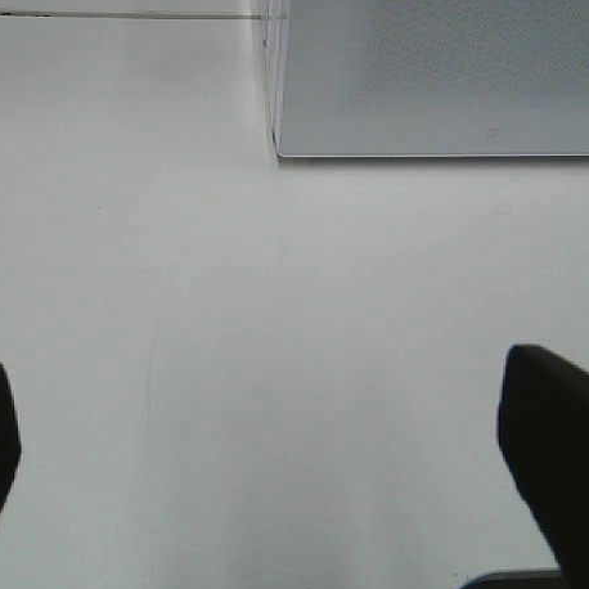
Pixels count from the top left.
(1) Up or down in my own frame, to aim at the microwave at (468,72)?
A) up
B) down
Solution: A) up
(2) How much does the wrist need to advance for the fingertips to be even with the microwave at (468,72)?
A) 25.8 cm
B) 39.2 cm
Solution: B) 39.2 cm
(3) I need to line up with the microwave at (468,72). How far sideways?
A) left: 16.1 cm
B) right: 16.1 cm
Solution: B) right: 16.1 cm
